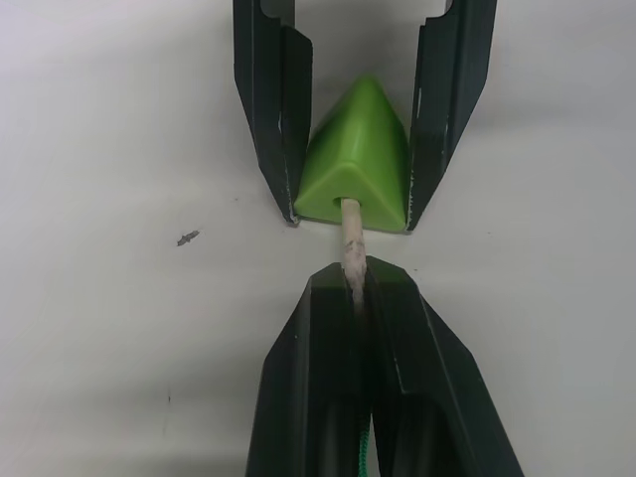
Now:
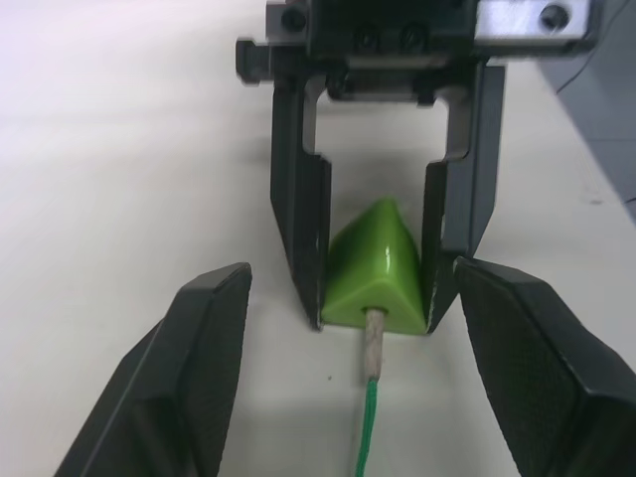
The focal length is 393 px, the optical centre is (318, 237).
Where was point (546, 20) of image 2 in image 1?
out of view
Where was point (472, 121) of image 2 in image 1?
out of view
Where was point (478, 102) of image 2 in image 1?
out of view
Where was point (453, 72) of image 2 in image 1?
out of view
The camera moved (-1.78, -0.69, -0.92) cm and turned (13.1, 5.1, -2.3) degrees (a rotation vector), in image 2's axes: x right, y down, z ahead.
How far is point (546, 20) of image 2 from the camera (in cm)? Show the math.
In image 1: out of view, so can't triangulate
Depth by eye ≈ 8.6 cm
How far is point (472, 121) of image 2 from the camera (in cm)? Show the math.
In image 1: out of view, so can't triangulate
Depth by eye ≈ 9.8 cm
